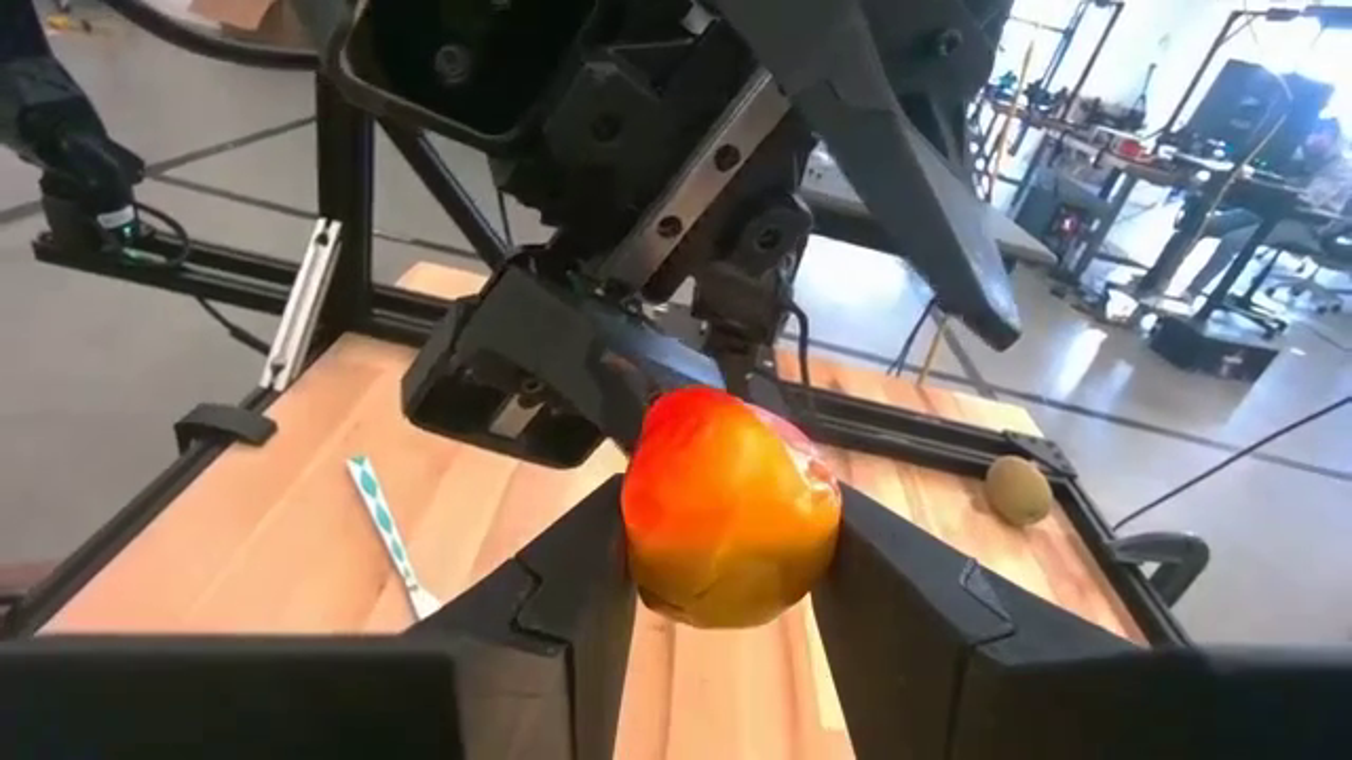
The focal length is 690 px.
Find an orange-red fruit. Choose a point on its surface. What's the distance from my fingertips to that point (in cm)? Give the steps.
Where the fingertips would meet: pixel (737, 501), depth ≈ 10.9 cm
Orange-red fruit: pixel (731, 507), depth ≈ 8.4 cm
Forward = object depth − fingertip depth = 8.4 − 10.9 = -2.5 cm
Right of the fingertips ≈ -0.3 cm
Down from the fingertips ≈ -0.3 cm
Straight-line distance = √(forward² + right² + down²) = √((-2.5)² + (-0.3)² + (-0.3)²) = 2.5 cm
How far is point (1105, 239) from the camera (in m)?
4.182
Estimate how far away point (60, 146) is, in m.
0.567
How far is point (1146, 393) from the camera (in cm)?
329.8
